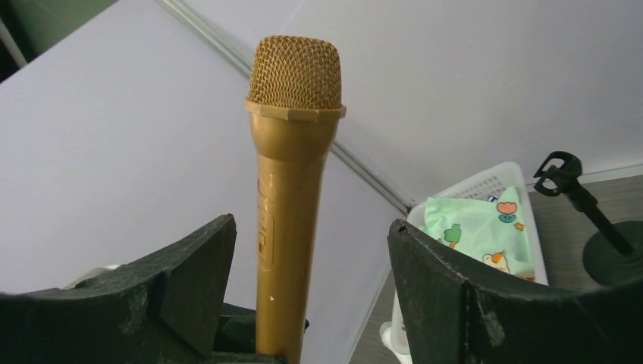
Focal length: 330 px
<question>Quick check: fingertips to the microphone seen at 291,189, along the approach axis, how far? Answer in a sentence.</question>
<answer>Moving straight along its axis, the tool tip reaches the level of the microphone seen at 291,189 after 18 millimeters.</answer>
